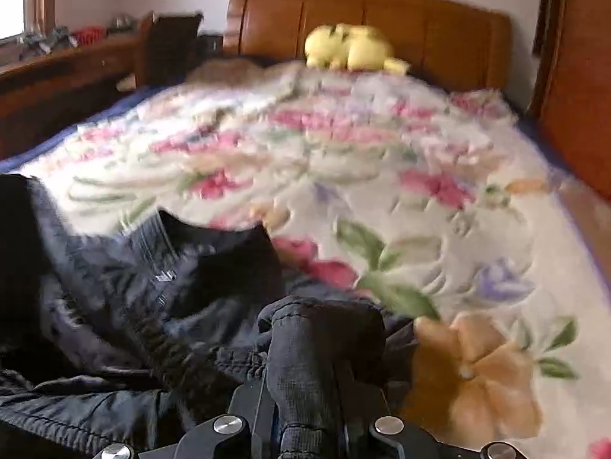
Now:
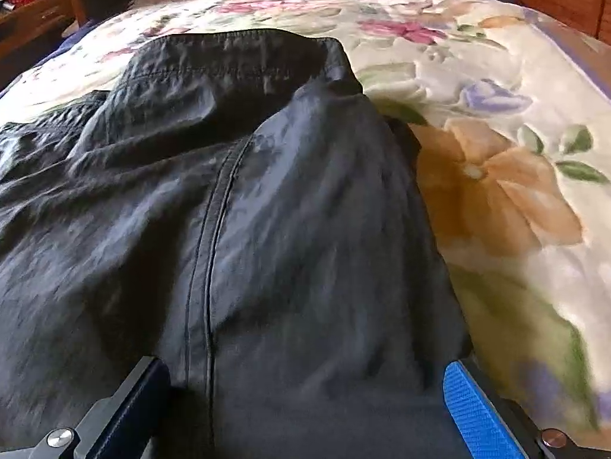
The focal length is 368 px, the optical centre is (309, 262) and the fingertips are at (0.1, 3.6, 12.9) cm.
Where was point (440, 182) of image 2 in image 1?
[434, 380]
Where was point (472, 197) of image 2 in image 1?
[459, 395]
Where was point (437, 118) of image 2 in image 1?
[449, 312]
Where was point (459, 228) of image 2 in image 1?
[443, 419]
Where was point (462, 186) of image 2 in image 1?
[454, 384]
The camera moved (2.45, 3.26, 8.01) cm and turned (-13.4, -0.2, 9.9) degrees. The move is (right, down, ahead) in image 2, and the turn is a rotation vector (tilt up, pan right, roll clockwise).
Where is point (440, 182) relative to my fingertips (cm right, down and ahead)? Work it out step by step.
Match in image 1: (434, 380)
Lens distortion: too large to triangulate
Estimated depth ≈ 23.2 cm
Right of the camera ≈ 8.8 cm
Down from the camera ≈ -5.3 cm
From the fingertips = (right, down, depth) − fingertips = (8.8, -5.3, 23.2) − (0.1, 3.6, 12.9) = (8.7, -8.9, 10.3) cm
Would the fingertips close on that exact spot? no
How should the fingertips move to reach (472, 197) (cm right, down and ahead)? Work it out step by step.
Match in image 1: (459, 395)
Lens distortion: too large to triangulate
Estimated depth ≈ 22.4 cm
Right of the camera ≈ 10.8 cm
Down from the camera ≈ -4.3 cm
From the fingertips = (right, down, depth) − fingertips = (10.8, -4.3, 22.4) − (0.1, 3.6, 12.9) = (10.7, -7.9, 9.5) cm
Would the fingertips close on that exact spot? no
